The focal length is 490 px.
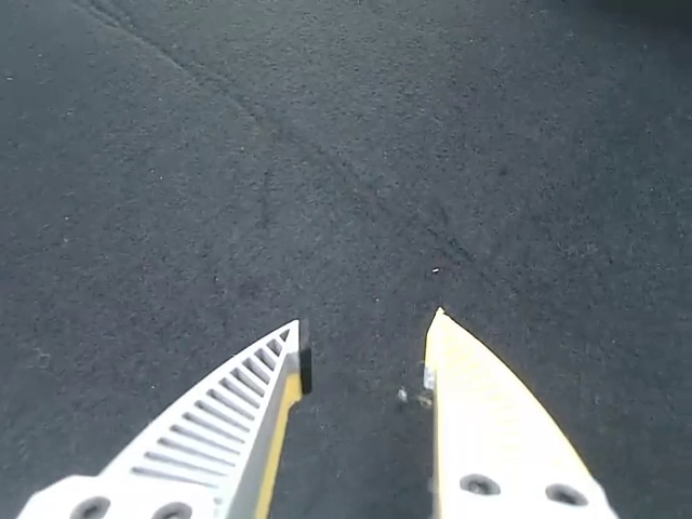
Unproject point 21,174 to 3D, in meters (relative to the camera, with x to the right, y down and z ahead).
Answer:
(-0.144, -0.036, 0.226)

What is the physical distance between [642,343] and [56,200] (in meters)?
0.260

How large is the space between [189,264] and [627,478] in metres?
0.187

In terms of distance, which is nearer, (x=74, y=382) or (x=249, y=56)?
(x=74, y=382)

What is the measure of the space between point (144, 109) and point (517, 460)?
0.788 ft

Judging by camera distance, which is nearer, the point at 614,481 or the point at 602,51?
the point at 614,481

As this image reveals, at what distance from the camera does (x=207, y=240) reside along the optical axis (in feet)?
0.708

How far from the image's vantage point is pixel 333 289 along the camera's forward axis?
20.8 centimetres

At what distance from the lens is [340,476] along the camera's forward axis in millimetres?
171

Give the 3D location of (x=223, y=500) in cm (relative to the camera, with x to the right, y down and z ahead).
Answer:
(-1.7, 3.7, 7.5)

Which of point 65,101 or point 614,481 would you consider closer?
point 614,481

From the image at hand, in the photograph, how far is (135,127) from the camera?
24.6cm

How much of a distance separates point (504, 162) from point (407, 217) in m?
0.065

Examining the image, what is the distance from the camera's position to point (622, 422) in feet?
0.615

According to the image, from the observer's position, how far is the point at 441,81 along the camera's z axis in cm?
28.2

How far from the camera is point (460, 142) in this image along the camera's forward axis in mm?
258

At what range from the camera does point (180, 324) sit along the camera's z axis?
0.195 meters

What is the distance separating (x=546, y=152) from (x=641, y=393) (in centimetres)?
12.6

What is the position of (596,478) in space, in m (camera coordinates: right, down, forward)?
(0.094, 0.081, 0.176)

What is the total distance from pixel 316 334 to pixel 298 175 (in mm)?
82

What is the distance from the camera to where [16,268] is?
0.202 m
